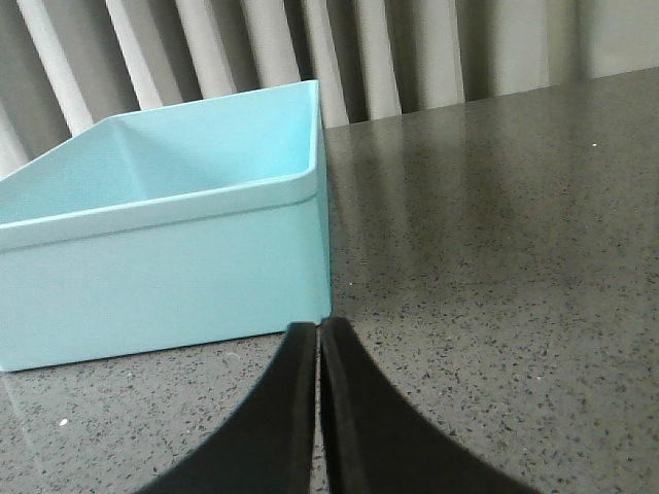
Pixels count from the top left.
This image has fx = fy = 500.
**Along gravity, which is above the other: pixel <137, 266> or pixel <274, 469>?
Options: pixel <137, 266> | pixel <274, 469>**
pixel <274, 469>

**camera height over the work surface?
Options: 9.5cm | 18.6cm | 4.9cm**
18.6cm

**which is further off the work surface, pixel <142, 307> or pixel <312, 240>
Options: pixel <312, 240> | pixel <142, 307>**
pixel <312, 240>

